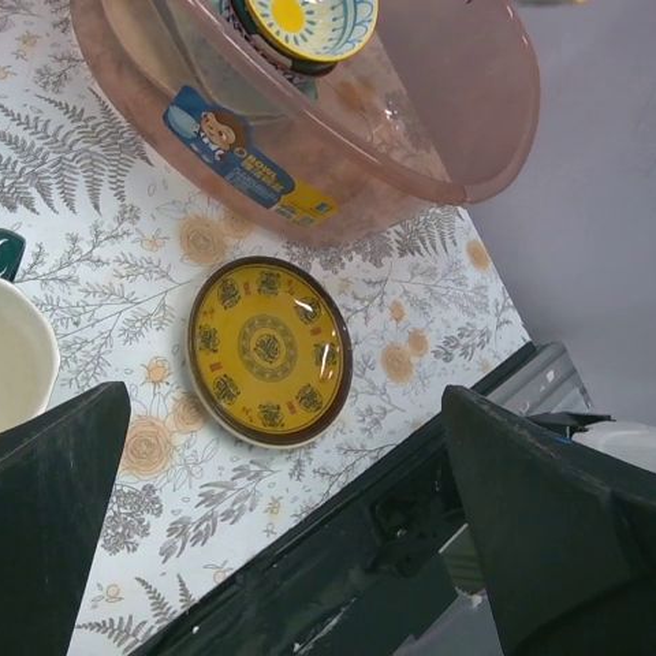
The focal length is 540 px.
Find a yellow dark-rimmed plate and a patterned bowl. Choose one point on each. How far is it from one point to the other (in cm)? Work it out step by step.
Yellow dark-rimmed plate: at (267, 334), depth ≈ 43.6 cm
Patterned bowl: at (319, 30), depth ≈ 43.9 cm
Offset across the image ≈ 25.4 cm
Depth offset = 43.9 − 43.6 = 0.3 cm
Distance = √(offset across the image² + depth offset²) = √(25.4² + 0.3²) = 25.4 cm
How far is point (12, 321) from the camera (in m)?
0.248
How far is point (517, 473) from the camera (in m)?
0.101
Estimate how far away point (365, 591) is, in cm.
43.1
